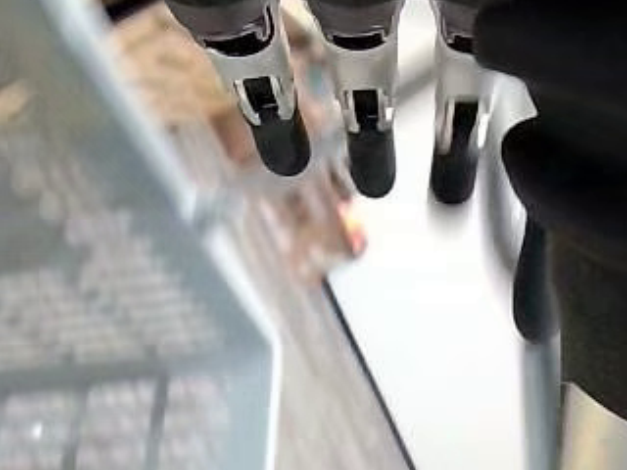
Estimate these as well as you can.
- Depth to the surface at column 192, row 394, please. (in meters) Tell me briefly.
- Around 0.346 meters.
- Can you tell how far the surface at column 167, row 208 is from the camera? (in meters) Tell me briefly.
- Roughly 0.268 meters from the viewpoint.
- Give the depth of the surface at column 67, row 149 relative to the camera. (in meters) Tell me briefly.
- Around 0.241 meters.
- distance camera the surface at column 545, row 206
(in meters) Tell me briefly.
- Somewhere near 0.078 meters.
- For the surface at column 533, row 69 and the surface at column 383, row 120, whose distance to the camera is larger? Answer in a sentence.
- The surface at column 383, row 120 is the farther one.
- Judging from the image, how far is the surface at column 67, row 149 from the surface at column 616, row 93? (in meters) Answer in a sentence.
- That's roughly 0.214 meters.
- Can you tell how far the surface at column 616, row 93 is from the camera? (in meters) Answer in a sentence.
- The surface at column 616, row 93 sits about 0.062 meters away.
